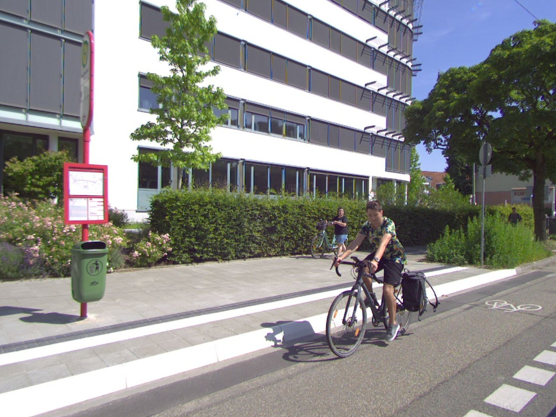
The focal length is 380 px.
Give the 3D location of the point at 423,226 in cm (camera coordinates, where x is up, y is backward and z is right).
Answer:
(-76, -1726, 645)

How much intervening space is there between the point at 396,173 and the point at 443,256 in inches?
803

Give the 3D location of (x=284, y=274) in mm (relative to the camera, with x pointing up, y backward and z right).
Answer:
(-1402, -8480, 133)

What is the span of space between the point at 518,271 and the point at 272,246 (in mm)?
6950

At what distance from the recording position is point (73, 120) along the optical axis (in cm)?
1445

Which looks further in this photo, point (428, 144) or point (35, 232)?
point (428, 144)

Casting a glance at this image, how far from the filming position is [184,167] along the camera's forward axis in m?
10.9

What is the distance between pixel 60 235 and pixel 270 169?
19010 mm

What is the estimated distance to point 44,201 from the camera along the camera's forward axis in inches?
520

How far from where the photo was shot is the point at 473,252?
1126cm

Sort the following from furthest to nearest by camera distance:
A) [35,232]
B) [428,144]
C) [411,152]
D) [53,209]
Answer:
[411,152] > [428,144] > [53,209] > [35,232]

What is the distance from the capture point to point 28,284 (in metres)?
6.49

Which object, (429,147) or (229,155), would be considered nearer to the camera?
(229,155)

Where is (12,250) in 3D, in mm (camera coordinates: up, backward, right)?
(-790, -7298, -5230)

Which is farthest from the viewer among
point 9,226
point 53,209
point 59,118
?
point 59,118

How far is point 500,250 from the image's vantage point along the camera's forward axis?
1113cm

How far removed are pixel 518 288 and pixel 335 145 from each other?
1847cm

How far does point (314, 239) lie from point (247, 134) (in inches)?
435

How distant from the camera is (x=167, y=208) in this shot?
9211 mm

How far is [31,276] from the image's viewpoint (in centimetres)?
713

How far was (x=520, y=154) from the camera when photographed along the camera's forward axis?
18329 millimetres

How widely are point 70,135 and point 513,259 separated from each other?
16.4 meters
